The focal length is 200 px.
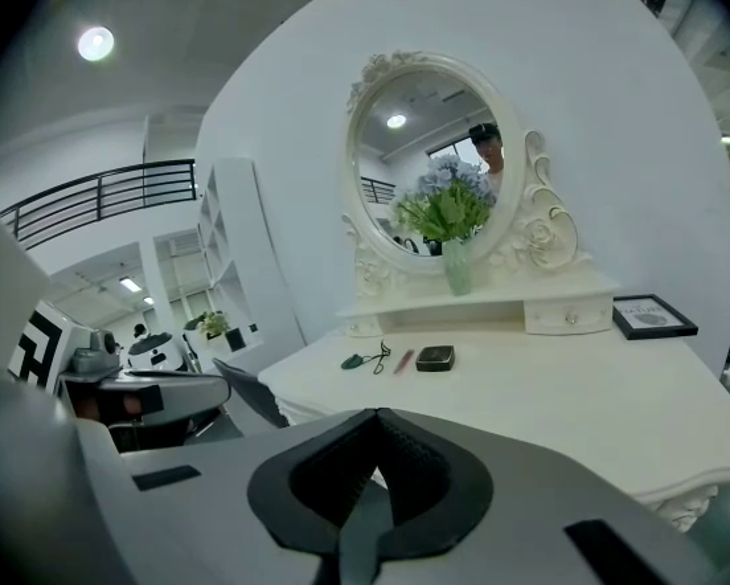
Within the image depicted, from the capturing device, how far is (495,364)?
10.93 inches

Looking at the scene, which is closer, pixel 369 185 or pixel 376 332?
pixel 376 332

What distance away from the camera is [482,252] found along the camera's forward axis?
0.437 meters

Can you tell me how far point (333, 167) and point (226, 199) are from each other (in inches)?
28.64

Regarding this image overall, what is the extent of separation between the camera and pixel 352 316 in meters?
0.622

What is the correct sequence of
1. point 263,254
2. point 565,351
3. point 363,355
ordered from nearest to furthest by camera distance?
1. point 565,351
2. point 363,355
3. point 263,254

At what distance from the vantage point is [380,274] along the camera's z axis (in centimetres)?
66.6

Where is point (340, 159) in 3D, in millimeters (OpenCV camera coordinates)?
(-90, -458, 631)

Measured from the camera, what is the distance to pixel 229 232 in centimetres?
99.9

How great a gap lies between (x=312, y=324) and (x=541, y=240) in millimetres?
1077

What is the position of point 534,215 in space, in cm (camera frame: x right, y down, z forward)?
(36.5, -17.9, 33.9)

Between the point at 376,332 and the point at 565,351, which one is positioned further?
the point at 376,332

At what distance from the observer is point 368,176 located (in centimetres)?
65.6

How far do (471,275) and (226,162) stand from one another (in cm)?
143.4

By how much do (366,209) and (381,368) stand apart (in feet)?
1.666

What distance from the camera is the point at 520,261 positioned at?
15.26 inches

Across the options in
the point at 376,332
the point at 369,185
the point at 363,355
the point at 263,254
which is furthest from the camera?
the point at 263,254

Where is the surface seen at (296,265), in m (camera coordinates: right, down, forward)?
(-0.366, -0.148, 1.059)

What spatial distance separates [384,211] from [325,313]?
582mm

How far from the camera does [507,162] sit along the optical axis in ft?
1.129

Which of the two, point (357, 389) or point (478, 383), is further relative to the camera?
point (357, 389)

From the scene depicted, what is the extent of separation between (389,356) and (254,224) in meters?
1.112

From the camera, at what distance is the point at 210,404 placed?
125 millimetres
